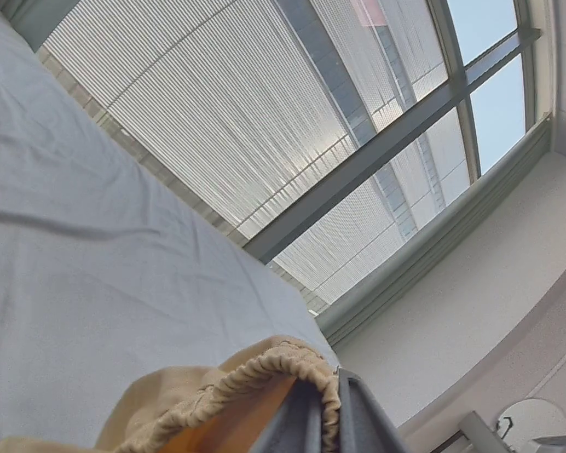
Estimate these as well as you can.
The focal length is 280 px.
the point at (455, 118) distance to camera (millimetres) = 1598
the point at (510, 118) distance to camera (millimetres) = 1808
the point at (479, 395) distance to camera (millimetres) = 1827
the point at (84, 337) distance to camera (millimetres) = 361
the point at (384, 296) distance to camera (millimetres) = 1926
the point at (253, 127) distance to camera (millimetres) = 1265
